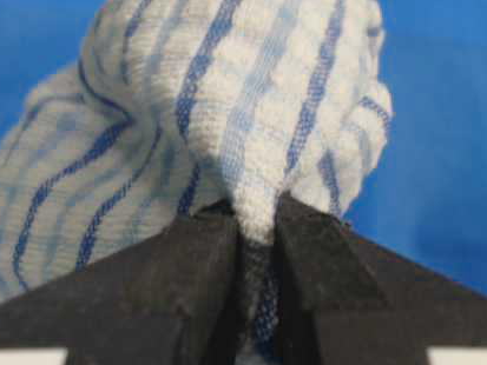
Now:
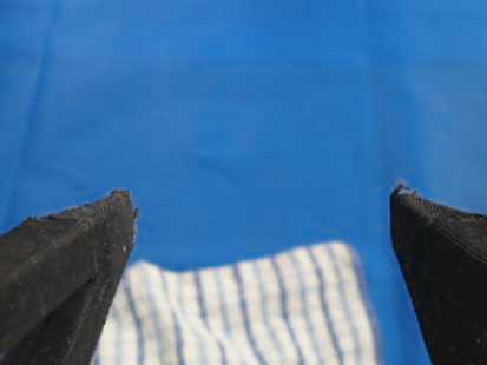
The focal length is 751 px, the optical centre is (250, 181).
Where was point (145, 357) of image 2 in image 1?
hidden
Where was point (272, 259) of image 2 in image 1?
hidden
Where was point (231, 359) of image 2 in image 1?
hidden
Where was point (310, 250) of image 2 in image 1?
hidden
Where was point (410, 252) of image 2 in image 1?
on the gripper
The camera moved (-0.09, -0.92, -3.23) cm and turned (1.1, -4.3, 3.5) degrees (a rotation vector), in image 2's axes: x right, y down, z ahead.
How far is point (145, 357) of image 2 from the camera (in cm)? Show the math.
Same point in image 1: hidden, so can't triangulate
Depth ≈ 47.8 cm
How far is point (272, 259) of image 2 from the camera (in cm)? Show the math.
Same point in image 1: hidden, so can't triangulate
Depth ≈ 52.6 cm
